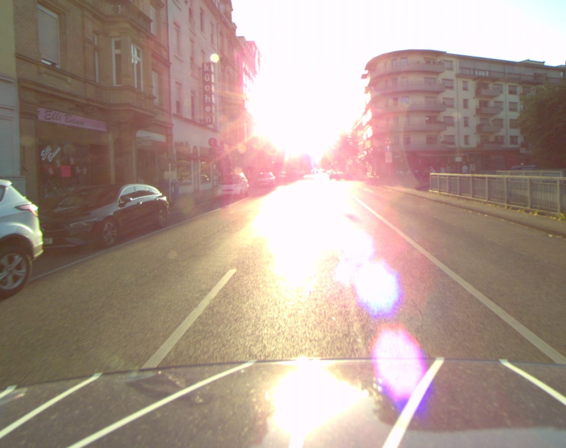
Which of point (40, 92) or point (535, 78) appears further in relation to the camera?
point (535, 78)

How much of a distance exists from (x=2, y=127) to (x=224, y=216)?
23.9 feet

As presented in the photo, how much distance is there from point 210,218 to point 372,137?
163ft

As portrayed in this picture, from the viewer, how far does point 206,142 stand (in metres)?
29.5

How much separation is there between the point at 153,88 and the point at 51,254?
12.5m

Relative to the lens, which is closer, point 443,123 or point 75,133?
point 75,133

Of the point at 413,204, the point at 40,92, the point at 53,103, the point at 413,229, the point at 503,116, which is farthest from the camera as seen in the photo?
the point at 503,116

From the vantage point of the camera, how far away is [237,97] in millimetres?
36949

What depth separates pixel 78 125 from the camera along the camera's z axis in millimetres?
14384

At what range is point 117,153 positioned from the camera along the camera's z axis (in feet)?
57.7

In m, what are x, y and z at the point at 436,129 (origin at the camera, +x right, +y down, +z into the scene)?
(22.05, -13.49, 48.76)

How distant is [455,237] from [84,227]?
813 centimetres

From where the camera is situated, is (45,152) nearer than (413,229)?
No

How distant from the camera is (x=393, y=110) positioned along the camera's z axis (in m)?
49.2

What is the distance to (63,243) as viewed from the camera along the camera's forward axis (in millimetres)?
7859

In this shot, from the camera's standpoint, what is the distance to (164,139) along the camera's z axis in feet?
71.6

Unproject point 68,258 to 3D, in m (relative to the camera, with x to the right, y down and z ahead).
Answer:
(-4.54, 0.66, 8.51)

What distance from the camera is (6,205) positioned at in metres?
5.64

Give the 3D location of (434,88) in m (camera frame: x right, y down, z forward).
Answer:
(21.71, -19.23, 47.89)

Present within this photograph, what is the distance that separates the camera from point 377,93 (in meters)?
51.0

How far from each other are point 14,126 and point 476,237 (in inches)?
529

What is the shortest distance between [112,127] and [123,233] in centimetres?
886

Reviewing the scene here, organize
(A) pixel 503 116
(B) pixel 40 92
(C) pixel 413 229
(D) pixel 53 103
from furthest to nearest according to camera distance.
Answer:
(A) pixel 503 116, (D) pixel 53 103, (B) pixel 40 92, (C) pixel 413 229
